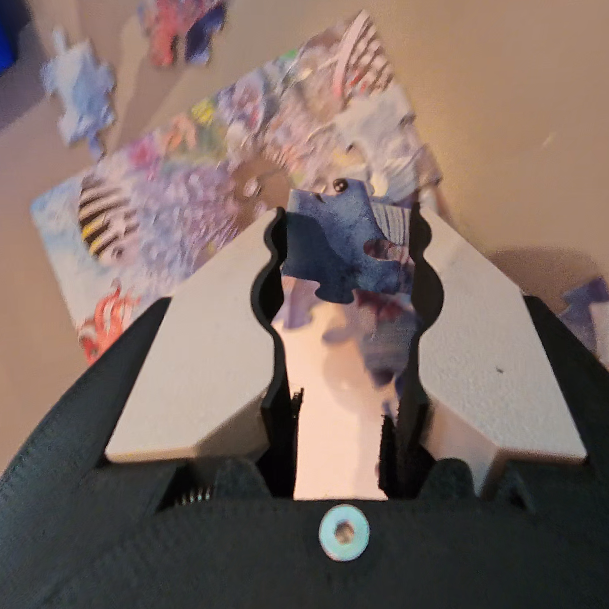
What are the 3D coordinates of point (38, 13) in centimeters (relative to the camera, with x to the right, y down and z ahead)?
(-14.8, -16.5, 22.5)

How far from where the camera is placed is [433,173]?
170 millimetres

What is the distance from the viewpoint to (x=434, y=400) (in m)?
0.070

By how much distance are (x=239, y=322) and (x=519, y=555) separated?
61mm

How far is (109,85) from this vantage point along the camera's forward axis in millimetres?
218

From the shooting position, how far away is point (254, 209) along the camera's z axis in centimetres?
20.2

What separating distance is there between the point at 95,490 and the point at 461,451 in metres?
0.055

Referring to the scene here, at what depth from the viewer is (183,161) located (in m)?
0.211

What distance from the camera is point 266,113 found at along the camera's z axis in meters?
0.191

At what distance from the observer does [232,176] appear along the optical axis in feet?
0.667

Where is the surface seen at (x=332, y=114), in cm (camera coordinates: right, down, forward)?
(1.3, -9.0, 18.0)

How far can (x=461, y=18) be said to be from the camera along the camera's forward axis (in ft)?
0.504

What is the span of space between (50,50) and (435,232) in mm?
246

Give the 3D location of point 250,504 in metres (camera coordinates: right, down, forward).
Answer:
(-0.006, 0.025, 0.057)

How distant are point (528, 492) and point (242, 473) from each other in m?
0.041

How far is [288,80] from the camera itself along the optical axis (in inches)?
7.25
